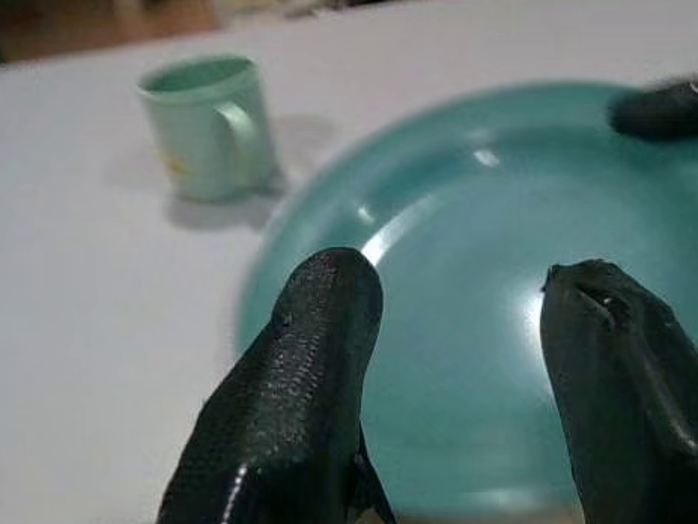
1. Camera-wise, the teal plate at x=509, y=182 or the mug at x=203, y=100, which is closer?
The teal plate.
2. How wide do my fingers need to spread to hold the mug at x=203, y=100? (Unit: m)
0.072m.
